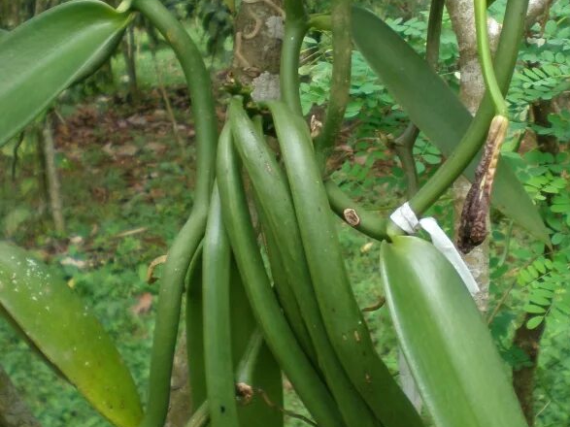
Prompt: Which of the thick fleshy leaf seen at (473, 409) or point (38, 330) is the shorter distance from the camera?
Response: The thick fleshy leaf seen at (473, 409).

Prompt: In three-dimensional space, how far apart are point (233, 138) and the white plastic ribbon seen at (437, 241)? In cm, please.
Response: 11.3 cm.

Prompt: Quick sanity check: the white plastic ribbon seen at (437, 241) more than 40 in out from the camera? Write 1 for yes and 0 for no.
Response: 0

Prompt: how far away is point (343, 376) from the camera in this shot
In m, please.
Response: 0.672 m.

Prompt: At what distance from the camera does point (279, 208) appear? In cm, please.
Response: 65.3 cm.

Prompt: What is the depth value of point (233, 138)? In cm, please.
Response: 68.0 cm.

